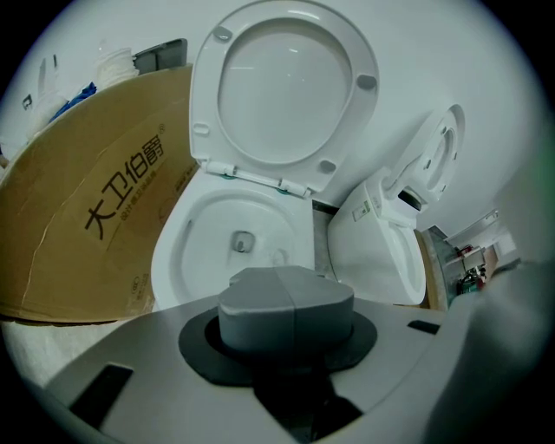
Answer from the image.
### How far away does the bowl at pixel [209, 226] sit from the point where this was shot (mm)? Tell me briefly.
The bowl at pixel [209, 226] lies at roughly 365 millimeters from the camera.

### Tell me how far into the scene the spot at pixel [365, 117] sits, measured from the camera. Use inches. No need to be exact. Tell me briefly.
Along the camera's viewing axis, the spot at pixel [365, 117] is 8 inches out.

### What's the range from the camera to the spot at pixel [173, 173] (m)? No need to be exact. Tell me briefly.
The depth of the spot at pixel [173, 173] is 0.43 meters.

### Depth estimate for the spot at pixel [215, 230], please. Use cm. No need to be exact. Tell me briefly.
The z-distance from the camera to the spot at pixel [215, 230] is 39 centimeters.

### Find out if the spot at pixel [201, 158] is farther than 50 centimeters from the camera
Nope.

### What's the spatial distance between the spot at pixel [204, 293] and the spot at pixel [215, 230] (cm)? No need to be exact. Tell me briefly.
Between the spot at pixel [204, 293] and the spot at pixel [215, 230], the distance is 19 centimeters.

